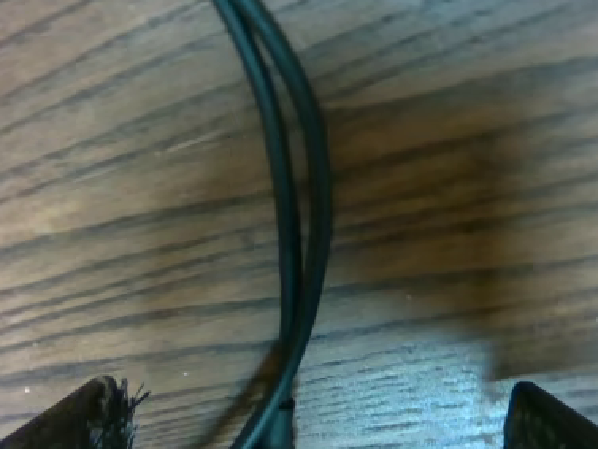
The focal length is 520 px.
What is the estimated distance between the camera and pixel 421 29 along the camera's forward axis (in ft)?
0.301

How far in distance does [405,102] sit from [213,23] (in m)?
0.039

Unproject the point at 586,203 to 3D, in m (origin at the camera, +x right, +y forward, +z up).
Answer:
(0.054, 0.094, 0.004)

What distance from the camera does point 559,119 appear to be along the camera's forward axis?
9.1cm

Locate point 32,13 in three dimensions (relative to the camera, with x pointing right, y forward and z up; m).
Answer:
(-0.053, 0.103, 0.042)

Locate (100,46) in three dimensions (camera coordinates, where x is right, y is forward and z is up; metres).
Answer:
(-0.039, 0.103, 0.035)

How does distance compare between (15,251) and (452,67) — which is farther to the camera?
(15,251)

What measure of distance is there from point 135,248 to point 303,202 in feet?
0.125

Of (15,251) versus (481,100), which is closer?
(481,100)

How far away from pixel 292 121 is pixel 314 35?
16 millimetres

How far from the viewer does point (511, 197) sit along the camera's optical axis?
0.316 ft

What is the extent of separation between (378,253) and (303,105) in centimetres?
3.3

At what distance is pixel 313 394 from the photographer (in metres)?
0.114

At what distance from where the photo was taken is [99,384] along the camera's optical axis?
9.1 centimetres

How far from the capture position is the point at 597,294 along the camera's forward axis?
98 mm

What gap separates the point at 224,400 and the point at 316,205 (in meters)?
0.051

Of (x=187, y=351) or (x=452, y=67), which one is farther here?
(x=187, y=351)

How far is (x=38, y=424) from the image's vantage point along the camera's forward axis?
7.6cm

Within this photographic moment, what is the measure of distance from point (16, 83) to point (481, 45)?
0.303ft

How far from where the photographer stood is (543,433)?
0.254 ft

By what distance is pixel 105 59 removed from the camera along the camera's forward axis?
0.103 m
